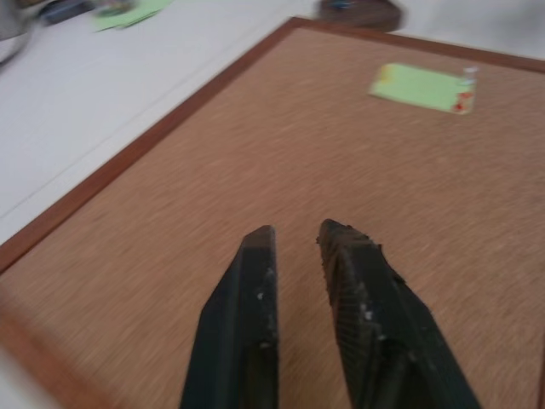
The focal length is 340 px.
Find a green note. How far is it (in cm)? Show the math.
Location: (405, 84)
Opposite edges: (377, 78), (473, 98)
Size in the image = sqrt((473 - 377)^2 + (98 - 78)^2) = 98 px
Real size: about 7.8 cm
Depth = focal length * real size / size in the image = 340 * 7.8 / 98 = 27.1 cm
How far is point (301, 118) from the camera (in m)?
0.263
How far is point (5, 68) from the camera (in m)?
0.377
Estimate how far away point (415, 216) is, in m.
0.196
